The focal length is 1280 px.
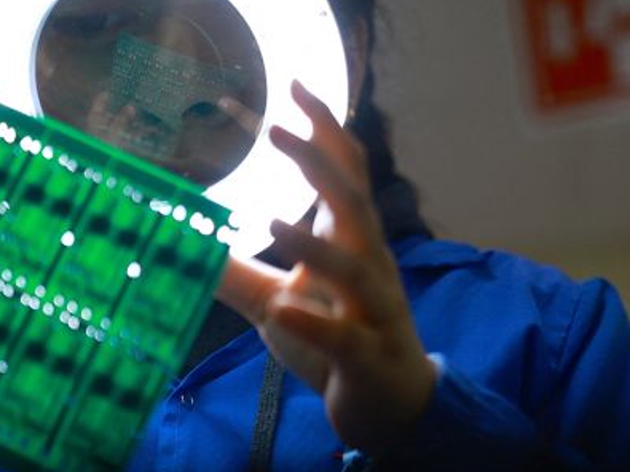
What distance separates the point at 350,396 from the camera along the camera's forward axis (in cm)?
50

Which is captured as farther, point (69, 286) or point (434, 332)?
point (434, 332)

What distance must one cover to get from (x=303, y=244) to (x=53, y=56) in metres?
0.18

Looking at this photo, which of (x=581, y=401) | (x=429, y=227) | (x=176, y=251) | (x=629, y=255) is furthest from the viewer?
(x=629, y=255)

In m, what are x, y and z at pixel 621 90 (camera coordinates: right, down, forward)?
(0.49, -0.23, 2.00)

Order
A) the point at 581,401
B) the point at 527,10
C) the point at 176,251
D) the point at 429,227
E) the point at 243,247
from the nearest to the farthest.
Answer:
the point at 176,251 → the point at 243,247 → the point at 581,401 → the point at 429,227 → the point at 527,10

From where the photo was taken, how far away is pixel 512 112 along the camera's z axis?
3.19m

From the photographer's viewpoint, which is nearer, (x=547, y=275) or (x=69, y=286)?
(x=69, y=286)

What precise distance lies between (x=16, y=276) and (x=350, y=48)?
0.35m

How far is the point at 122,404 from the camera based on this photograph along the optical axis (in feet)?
1.51

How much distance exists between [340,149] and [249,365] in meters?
0.28

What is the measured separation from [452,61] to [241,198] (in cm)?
244

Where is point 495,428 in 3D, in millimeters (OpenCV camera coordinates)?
(73, 78, 519)

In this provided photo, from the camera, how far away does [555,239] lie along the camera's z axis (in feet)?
13.0

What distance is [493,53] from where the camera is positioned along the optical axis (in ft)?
9.55

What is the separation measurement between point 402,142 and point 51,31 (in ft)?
1.70

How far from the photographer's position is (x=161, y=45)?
0.60 metres

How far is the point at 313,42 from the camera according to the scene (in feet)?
1.91

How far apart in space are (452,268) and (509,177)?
9.11 ft

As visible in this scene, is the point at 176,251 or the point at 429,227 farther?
the point at 429,227

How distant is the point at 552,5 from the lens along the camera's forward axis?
211 cm

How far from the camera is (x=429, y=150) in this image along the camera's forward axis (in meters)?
3.35

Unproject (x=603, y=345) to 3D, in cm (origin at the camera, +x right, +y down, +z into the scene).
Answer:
(17, 6, 73)
